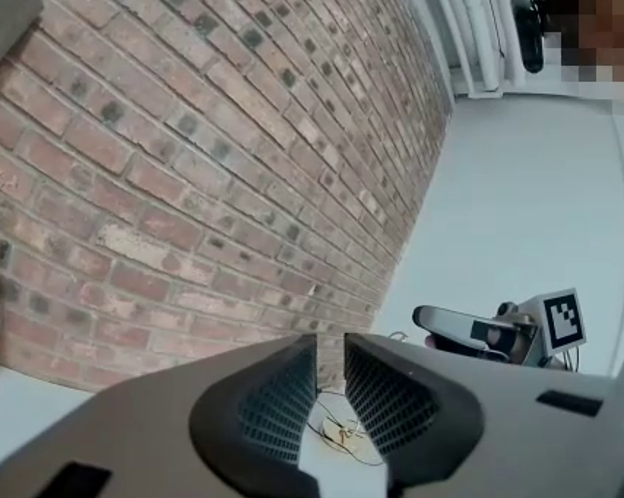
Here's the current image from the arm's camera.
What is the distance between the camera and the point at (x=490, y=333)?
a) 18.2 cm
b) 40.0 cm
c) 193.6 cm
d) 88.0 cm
a

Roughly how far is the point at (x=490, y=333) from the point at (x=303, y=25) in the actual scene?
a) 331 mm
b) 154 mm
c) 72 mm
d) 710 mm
d

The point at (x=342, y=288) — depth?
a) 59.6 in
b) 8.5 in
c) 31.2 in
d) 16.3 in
c

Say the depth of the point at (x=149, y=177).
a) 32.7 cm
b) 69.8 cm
a

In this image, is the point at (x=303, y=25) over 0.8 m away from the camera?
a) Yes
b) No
b

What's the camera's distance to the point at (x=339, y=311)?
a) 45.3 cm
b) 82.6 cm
b

